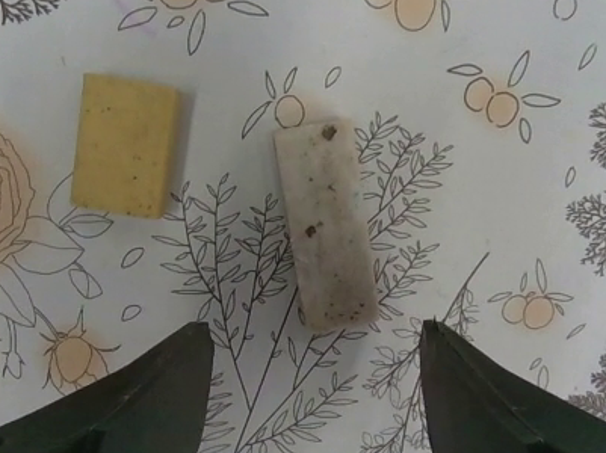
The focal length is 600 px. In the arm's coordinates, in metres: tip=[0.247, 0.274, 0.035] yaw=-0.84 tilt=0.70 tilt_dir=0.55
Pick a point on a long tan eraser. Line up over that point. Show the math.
Long tan eraser: at (316, 153)
Going straight down, the gripper lands at: (309, 325)
Gap right in the image ≈ 0.003 m
Gap up in the image ≈ 0.045 m
Image right, in the arm's axes = (cos(yaw), sin(yaw)) = (cos(-0.84), sin(-0.84)) = (0.667, -0.745)
Image up, in the arm's axes = (-sin(yaw), cos(yaw)) = (0.745, 0.667)
Move = gap right × image right + gap up × image up = 0.003 × (0.667, -0.745) + 0.045 × (0.745, 0.667) = (0.036, 0.028) m
Target = tip + move = (0.247, 0.274) + (0.036, 0.028) = (0.283, 0.302) m
Distance to move = √(0.036² + 0.028²) = 0.046 m
Lined up already (within 0.02 m)? 0.046 ≥ 0.02, so no
